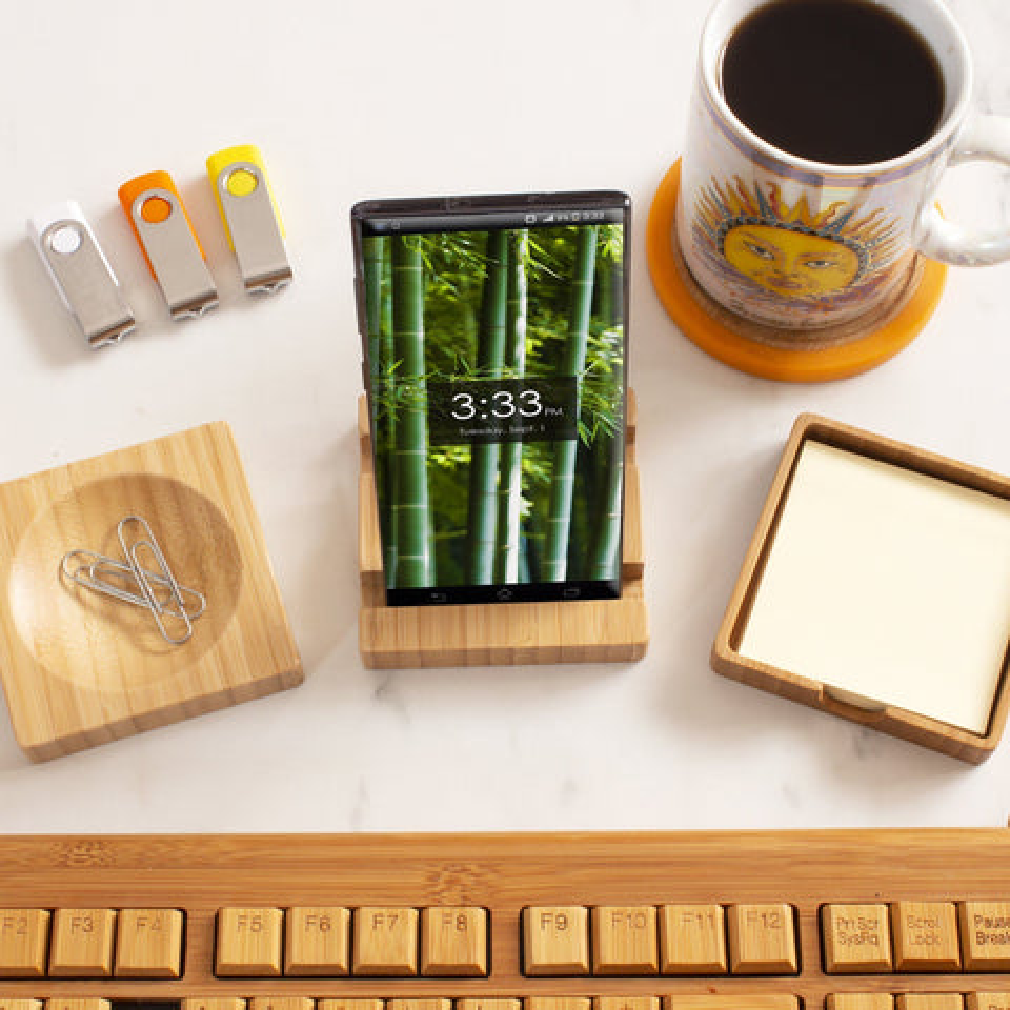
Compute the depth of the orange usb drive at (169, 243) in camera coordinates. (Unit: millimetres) Roughly 672 mm.
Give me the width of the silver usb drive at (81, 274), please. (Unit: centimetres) Roughly 1.8 cm.
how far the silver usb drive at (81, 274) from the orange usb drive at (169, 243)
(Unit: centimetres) Roughly 3.0 cm.
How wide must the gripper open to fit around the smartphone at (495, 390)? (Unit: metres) Roughly 0.077 m.
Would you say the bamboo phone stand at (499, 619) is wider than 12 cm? No.
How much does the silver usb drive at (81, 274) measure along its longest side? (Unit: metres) Roughly 0.048 m.
